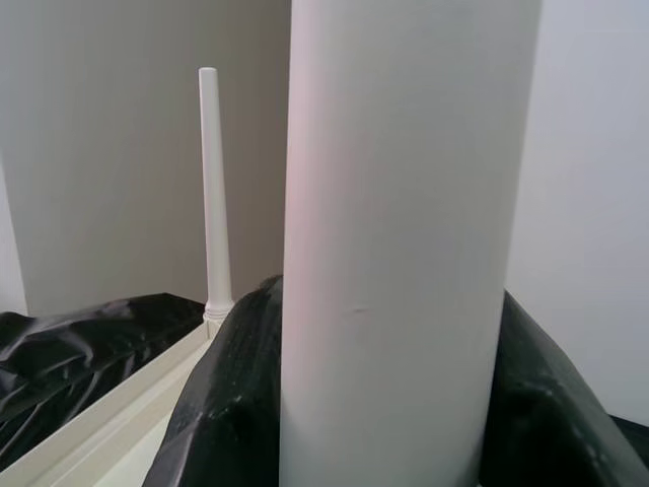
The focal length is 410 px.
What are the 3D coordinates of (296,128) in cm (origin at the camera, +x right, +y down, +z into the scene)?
(-0.4, -1.6, 6.1)

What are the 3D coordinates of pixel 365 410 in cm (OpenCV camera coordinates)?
(0.6, 2.4, 5.7)

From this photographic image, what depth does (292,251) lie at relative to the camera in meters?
0.06

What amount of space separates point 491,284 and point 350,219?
2.3cm

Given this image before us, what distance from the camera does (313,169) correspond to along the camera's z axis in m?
0.06

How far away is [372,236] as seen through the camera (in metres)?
0.06

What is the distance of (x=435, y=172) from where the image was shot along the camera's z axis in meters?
0.06

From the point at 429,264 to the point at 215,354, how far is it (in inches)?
1.41

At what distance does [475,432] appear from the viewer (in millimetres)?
60

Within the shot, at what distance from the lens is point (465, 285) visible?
2.23 inches

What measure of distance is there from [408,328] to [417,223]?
0.046 feet

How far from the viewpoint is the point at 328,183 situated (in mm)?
57

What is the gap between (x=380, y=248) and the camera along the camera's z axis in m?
0.06

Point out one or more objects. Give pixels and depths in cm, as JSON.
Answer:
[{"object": "leg", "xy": [406, 232], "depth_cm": 5.5}]
